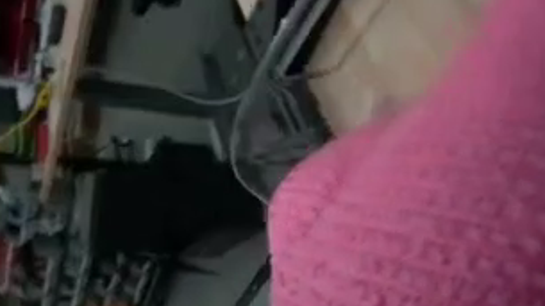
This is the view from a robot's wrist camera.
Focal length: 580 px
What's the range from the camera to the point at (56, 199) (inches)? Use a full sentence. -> Along the camera's viewing axis, the point at (56, 199) is 90.1 in out.
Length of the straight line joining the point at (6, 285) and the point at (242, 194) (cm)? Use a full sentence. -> distance from the point at (6, 285) to the point at (242, 194) is roughly 129.7 cm
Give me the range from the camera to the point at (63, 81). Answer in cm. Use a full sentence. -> The z-distance from the camera to the point at (63, 81) is 193.4 cm.
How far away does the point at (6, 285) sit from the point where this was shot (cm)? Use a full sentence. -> The point at (6, 285) appears at a camera distance of 267.9 cm.
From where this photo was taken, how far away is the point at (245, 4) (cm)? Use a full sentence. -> The point at (245, 4) has a depth from the camera of 57.7 cm.
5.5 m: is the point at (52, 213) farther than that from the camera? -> No.
